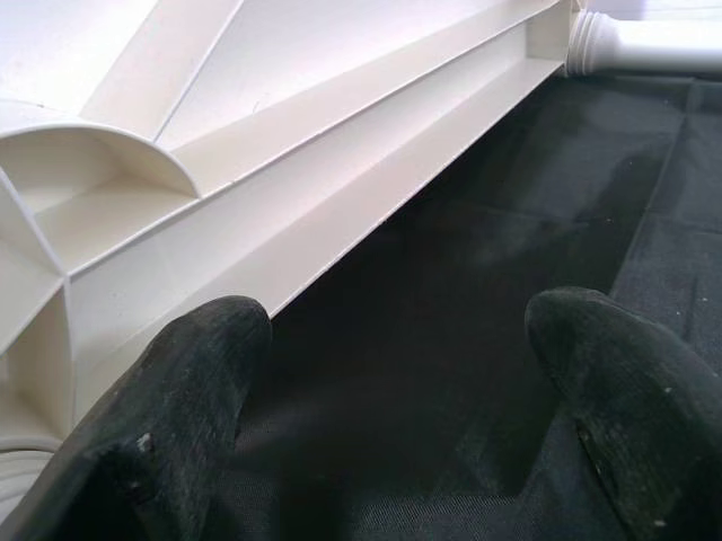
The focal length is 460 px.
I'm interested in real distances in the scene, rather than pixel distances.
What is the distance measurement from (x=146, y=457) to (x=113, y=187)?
0.078 meters

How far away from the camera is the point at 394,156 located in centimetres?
21.2

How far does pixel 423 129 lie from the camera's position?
0.781 feet

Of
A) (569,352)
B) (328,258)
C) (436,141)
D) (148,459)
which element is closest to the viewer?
(148,459)

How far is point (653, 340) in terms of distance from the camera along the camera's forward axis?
0.232ft

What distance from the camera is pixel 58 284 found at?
0.087 meters

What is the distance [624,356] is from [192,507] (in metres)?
0.070

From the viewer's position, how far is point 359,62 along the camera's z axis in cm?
19.7

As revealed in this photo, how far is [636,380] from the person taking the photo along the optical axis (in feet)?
0.219

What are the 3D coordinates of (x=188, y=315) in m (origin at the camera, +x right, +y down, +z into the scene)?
(-0.032, 0.010, 0.085)

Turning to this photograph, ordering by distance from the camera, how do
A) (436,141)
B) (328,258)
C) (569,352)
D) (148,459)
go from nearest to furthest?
1. (148,459)
2. (569,352)
3. (328,258)
4. (436,141)

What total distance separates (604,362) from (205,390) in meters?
0.064

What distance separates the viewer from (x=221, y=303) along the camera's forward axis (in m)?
0.089

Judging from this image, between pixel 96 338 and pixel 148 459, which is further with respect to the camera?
pixel 96 338

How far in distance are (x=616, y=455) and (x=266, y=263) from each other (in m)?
0.111

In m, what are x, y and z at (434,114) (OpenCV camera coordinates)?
(0.040, -0.080, 0.246)

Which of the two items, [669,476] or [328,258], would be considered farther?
[328,258]

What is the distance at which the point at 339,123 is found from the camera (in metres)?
0.163

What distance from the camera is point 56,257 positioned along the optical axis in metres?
0.089

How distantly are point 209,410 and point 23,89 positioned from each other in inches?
3.59

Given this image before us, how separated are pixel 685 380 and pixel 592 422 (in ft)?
0.062

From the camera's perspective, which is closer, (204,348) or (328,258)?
(204,348)

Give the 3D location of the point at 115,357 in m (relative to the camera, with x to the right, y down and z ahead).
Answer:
(-0.060, 0.023, 0.110)
